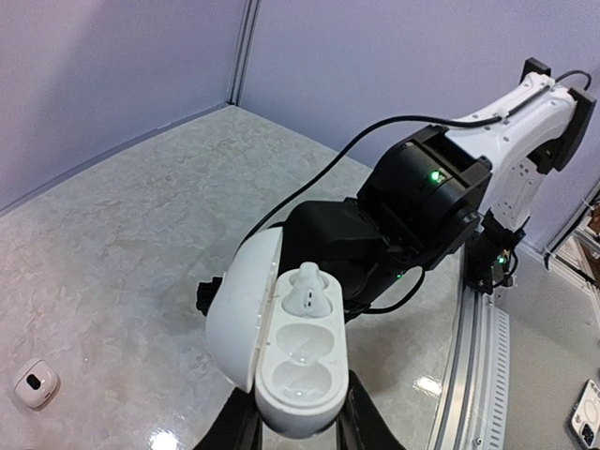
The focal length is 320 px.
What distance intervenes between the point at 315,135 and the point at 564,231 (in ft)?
2.470

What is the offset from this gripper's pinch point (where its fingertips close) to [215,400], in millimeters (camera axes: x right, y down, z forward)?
(-89, 141, 207)

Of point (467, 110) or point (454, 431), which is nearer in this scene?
point (454, 431)

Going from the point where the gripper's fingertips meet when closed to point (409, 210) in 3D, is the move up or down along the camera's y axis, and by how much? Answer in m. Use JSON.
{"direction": "up", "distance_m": 0.060}

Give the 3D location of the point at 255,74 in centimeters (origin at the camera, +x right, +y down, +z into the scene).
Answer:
(-12.2, -42.8, 86.5)

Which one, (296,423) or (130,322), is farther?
(130,322)

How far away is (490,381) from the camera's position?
0.388 meters

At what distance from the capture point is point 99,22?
1.334ft

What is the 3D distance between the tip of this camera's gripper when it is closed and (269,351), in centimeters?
2.6

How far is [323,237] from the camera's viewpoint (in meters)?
0.177

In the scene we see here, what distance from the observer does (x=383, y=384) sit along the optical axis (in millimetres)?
360

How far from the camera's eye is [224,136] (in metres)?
0.719

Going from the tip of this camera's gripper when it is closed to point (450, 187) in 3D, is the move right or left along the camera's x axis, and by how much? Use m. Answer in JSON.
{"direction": "right", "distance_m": 0.102}

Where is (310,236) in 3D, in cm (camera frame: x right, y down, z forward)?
(0.8, 0.9, 18.2)

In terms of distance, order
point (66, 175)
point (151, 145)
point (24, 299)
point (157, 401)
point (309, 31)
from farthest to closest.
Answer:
point (309, 31) > point (151, 145) > point (66, 175) > point (24, 299) > point (157, 401)

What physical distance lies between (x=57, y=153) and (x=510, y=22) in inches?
38.02

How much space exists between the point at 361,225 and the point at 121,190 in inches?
18.11

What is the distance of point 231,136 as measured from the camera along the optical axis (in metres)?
0.727

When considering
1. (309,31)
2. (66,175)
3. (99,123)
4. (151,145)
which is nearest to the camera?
(66,175)

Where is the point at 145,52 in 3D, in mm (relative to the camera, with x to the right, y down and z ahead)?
(-310, -344, 543)

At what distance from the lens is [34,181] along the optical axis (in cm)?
44.3

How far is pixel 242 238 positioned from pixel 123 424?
1.042 ft

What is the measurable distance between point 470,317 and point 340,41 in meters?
0.683

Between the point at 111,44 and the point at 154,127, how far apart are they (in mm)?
254

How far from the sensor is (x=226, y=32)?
0.728 meters

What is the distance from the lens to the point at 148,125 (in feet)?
2.188

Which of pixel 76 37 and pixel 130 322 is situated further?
pixel 76 37
